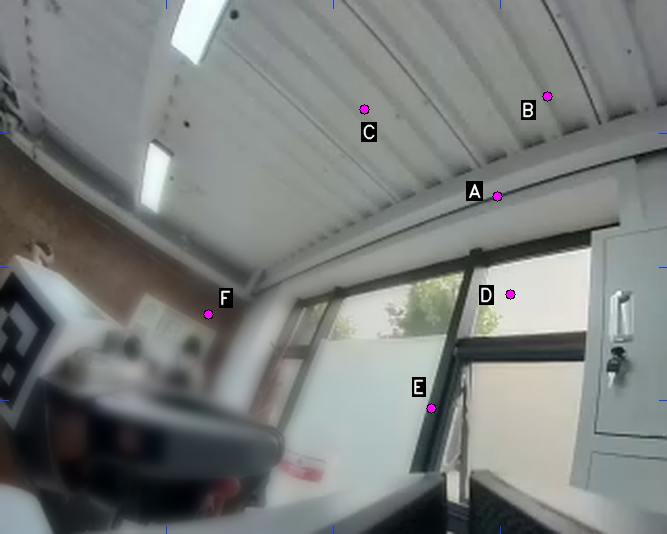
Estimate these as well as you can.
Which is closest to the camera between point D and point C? Of point D and point C, the camera is closer to point D.
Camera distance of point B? The distance between the lens and point B is 4.0 feet.
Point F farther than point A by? The extra depth of point F over point A is 11.3 feet.
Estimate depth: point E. The distance between the lens and point E is 4.8 feet.
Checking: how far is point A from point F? distance from point A to point F is roughly 15.2 feet
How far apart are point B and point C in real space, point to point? The distance separating point B and point C is roughly 3.4 feet.
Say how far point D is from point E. The 3D distance between point D and point E comes to 2.7 feet.
